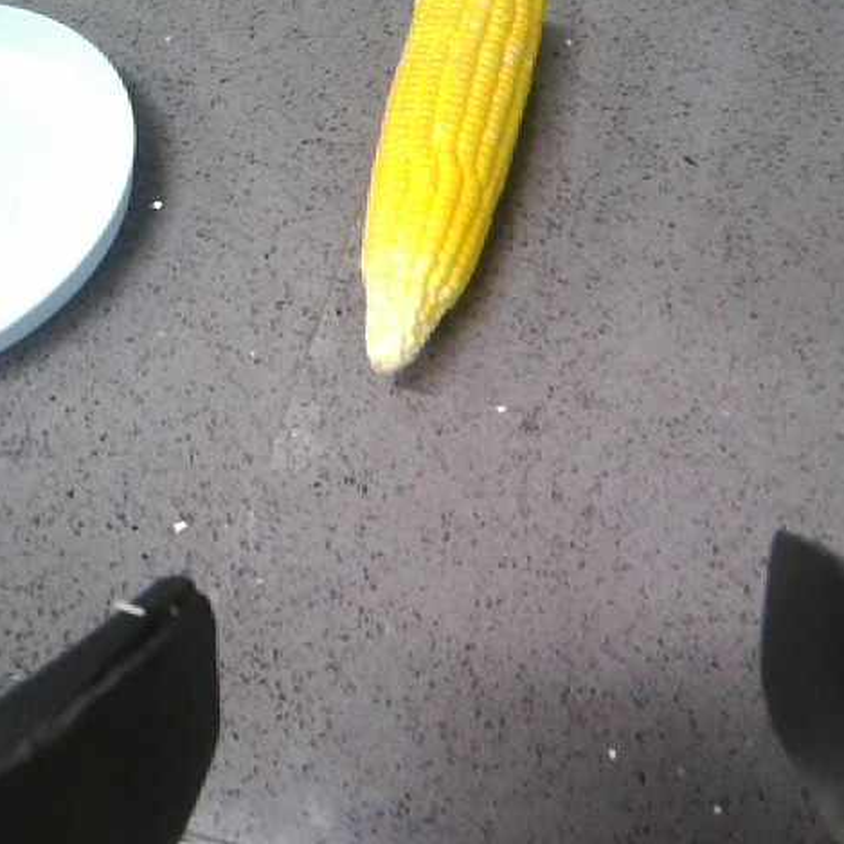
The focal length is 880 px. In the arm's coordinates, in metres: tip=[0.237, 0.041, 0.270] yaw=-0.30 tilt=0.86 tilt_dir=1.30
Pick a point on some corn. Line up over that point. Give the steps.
Corn: at (461, 80)
Spot straight below the gripper: (517, 770)
Gap right in the image ≈ -0.012 m
Gap up in the image ≈ 0.222 m
Image right, in the arm's axes = (cos(yaw), sin(yaw)) = (cos(-0.30), sin(-0.30)) = (0.955, -0.296)
Image up, in the arm's axes = (-sin(yaw), cos(yaw)) = (0.296, 0.955)
Move = gap right · image right + gap up · image up = -0.012 · (0.955, -0.296) + 0.222 · (0.296, 0.955) = (0.054, 0.216) m
New position = tip + move = (0.237, 0.041) + (0.054, 0.216) = (0.291, 0.257) m
Length of the move = √(0.054² + 0.216²) = 0.223 m
Lined up to begin with (within 0.02 m)? 0.223 ≥ 0.02, so no
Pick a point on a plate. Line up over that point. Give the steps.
Plate: at (22, 132)
Spot straight below the gripper: (517, 770)
Gap right in the image ≈ -0.191 m
Gap up in the image ≈ 0.237 m
Image right, in the arm's axes = (cos(yaw), sin(yaw)) = (cos(-0.30), sin(-0.30)) = (0.955, -0.296)
Image up, in the arm's axes = (-sin(yaw), cos(yaw)) = (0.296, 0.955)
Move = gap right · image right + gap up · image up = -0.191 · (0.955, -0.296) + 0.237 · (0.296, 0.955) = (-0.112, 0.283) m
New position = tip + move = (0.237, 0.041) + (-0.112, 0.283) = (0.125, 0.324) m
Length of the move = √((-0.112)² + 0.283²) = 0.304 m
Lined up to begin with (within 0.02 m)? 0.304 ≥ 0.02, so no
